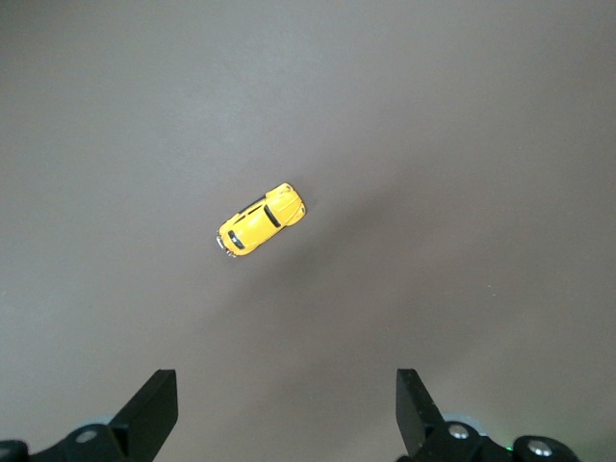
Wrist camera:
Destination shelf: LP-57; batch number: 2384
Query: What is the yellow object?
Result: It is a toy car.
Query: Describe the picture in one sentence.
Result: A small yellow toy car sits on a plain grey surface, with two black gripper fingers visible at the bottom corners.
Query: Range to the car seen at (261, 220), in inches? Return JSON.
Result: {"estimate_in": 16.8}
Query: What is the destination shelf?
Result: The destination shelf is LP-57.
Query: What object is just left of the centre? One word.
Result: Car
